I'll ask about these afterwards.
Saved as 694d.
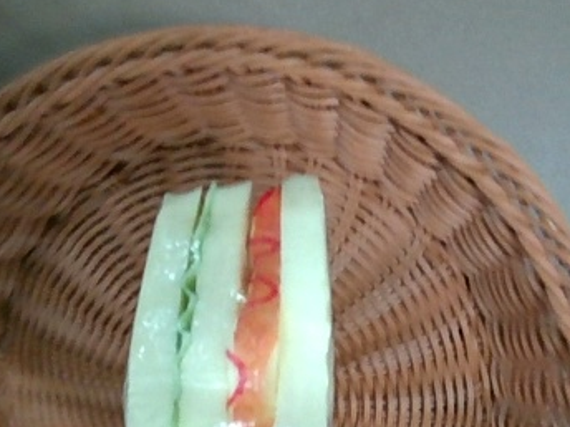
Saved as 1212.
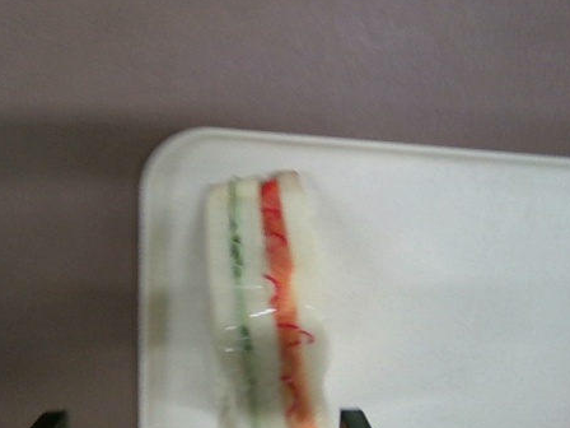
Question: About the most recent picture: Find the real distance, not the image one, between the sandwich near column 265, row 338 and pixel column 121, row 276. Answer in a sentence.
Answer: The Euclidean distance from the sandwich near column 265, row 338 to pixel column 121, row 276 measures 0.099 metres.

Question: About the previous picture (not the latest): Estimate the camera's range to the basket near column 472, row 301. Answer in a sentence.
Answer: The distance between the lens and the basket near column 472, row 301 is 0.263 metres.

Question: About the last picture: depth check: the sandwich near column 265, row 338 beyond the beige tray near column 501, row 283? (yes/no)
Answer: no

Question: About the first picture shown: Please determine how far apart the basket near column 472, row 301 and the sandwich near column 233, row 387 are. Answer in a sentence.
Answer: In the real scene, the basket near column 472, row 301 and the sandwich near column 233, row 387 are separated by 0.162 metres, point to point.

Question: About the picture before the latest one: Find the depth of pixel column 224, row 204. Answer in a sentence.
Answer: In camera coordinates, pixel column 224, row 204 has a depth of 0.157 metres.

